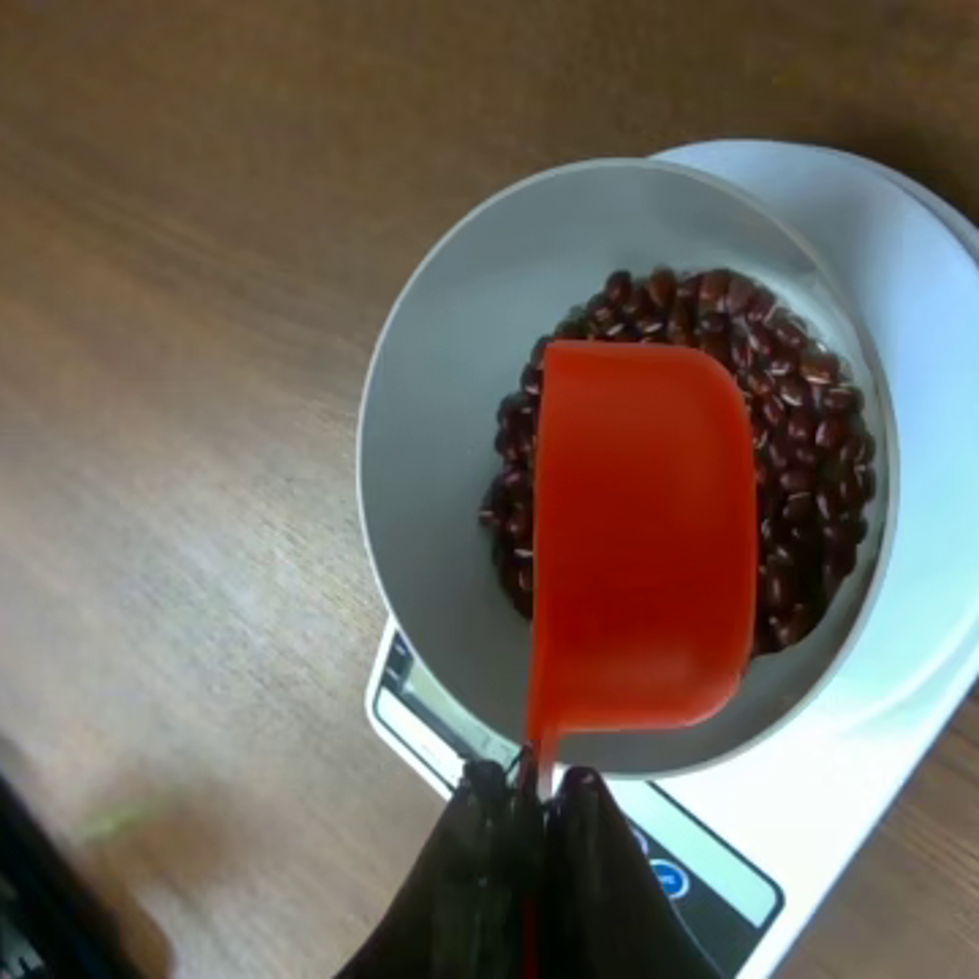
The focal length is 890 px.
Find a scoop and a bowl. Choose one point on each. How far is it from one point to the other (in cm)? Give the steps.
Scoop: at (643, 594), depth ≈ 12.4 cm
Bowl: at (599, 216), depth ≈ 18.5 cm
Offset across the image ≈ 7.2 cm
Depth offset = 18.5 - 12.4 = 6.1 cm
Straight-line distance = √(offset across the image² + depth offset²) = √(7.2² + 6.1²) = 9.4 cm
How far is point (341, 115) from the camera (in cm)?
32.2
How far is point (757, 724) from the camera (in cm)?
16.1
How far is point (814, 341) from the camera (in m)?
0.188
